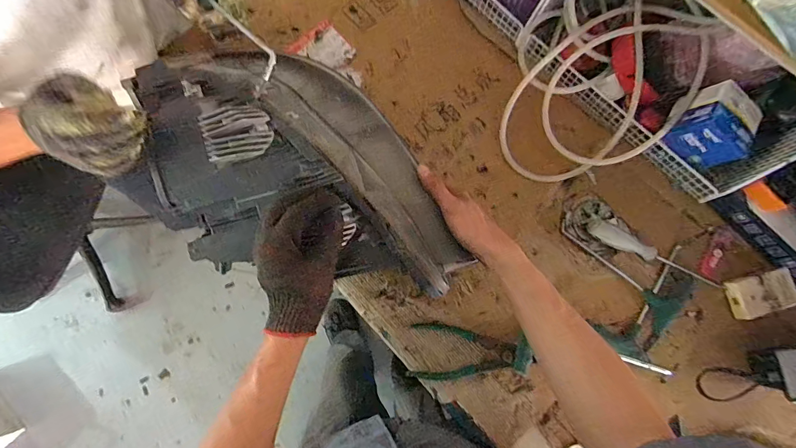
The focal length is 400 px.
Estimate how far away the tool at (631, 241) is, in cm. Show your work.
Edges: (596, 218), (721, 288)
Actual size across the line of sight: about 22.0 cm
Size in pixels = sqrt((721 - 596)^2 + (288 - 218)^2) = 143 px
Distance from the camera = focal length * actual size / size in pixels = 400 * 22.0 / 143 = 61.5 cm
